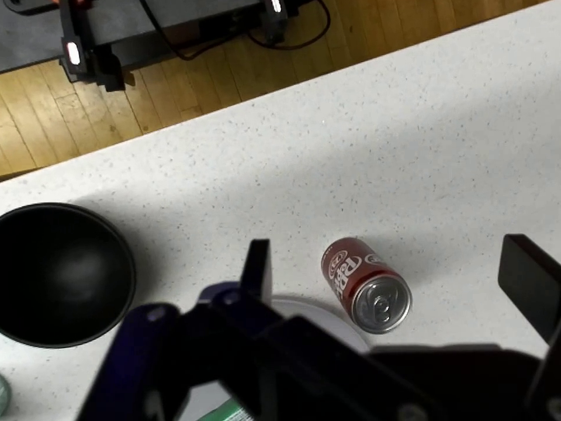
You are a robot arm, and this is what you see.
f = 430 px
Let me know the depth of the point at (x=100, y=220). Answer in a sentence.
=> The point at (x=100, y=220) has a depth from the camera of 346 millimetres.
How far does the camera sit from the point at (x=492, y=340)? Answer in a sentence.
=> The image puts the point at (x=492, y=340) at a depth of 507 millimetres.
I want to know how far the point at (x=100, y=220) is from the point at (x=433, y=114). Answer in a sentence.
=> The distance separating the point at (x=100, y=220) and the point at (x=433, y=114) is roughly 330 millimetres.
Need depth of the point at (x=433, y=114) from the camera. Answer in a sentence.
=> From the viewpoint of this photo, the point at (x=433, y=114) is 431 millimetres away.
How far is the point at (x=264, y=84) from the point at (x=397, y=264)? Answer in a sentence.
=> The actual distance between the point at (x=264, y=84) and the point at (x=397, y=264) is close to 935 millimetres.
